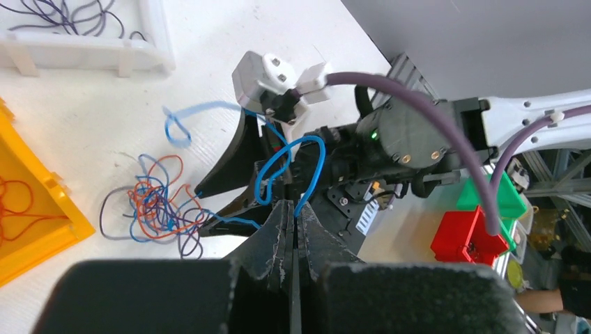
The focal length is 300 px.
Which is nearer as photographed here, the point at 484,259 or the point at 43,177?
the point at 43,177

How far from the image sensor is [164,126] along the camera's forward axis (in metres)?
0.388

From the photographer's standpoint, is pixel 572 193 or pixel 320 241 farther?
pixel 572 193

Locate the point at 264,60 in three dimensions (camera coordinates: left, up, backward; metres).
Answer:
(0.024, 0.073, -0.202)

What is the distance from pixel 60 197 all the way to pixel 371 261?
464 millimetres

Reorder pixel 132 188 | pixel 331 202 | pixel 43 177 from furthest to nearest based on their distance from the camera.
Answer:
1. pixel 331 202
2. pixel 132 188
3. pixel 43 177

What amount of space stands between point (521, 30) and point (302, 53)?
1.342 feet

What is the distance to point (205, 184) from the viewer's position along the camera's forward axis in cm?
31.7

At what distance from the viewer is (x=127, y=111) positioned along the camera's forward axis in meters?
0.367

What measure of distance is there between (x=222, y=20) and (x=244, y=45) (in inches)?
1.83

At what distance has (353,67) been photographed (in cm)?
58.1

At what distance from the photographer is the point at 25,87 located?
1.043 feet

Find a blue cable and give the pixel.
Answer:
[310, 138]

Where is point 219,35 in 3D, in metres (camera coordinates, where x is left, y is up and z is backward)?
(0.119, 0.199, -0.444)

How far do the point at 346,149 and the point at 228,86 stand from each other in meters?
0.250

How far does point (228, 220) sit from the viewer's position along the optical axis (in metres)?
0.281

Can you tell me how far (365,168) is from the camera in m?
0.265

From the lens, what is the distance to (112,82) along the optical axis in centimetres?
36.2
